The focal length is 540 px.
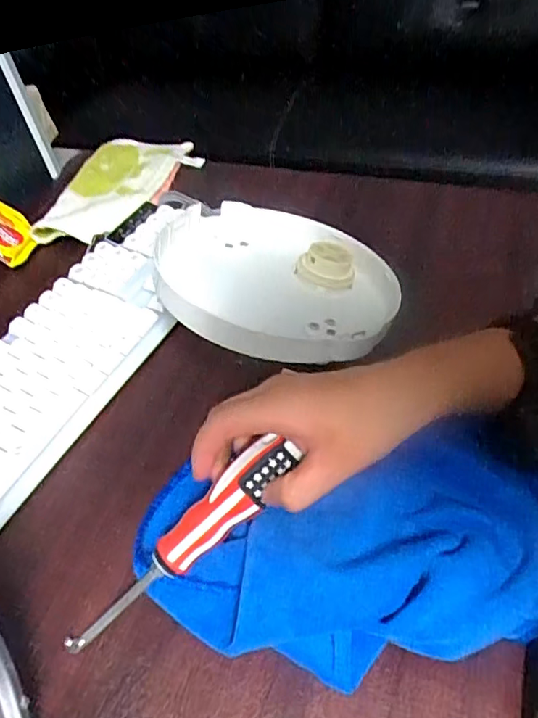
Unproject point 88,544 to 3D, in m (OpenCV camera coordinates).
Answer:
(-0.123, 0.126, 0.369)

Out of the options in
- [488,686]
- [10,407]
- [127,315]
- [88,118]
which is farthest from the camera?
[88,118]

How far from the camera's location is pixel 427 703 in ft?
0.938

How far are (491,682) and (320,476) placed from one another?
0.141 meters

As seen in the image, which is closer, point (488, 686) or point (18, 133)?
point (488, 686)

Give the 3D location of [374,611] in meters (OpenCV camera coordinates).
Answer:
(0.054, 0.129, 0.278)

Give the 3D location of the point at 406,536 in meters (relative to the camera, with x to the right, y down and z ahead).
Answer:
(0.079, 0.102, 0.314)

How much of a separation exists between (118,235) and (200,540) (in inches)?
14.41

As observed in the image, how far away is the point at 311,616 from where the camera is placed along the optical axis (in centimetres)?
28.0

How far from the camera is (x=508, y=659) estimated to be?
0.297 meters

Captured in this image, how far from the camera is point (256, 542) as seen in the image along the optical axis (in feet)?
1.016

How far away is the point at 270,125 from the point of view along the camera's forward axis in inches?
22.64

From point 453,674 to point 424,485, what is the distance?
101 mm

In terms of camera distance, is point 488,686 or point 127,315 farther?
point 127,315

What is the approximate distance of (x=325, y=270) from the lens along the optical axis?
468 millimetres

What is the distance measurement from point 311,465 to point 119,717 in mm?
173

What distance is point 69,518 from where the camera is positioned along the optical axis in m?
0.381

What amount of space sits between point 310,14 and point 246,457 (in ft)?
0.852

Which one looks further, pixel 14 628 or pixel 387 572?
pixel 14 628

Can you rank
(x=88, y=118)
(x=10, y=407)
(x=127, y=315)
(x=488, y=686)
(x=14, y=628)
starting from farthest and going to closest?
(x=88, y=118)
(x=127, y=315)
(x=10, y=407)
(x=14, y=628)
(x=488, y=686)

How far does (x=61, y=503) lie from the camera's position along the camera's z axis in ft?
1.269

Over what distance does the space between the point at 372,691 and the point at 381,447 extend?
130mm

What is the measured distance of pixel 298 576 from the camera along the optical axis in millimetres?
289
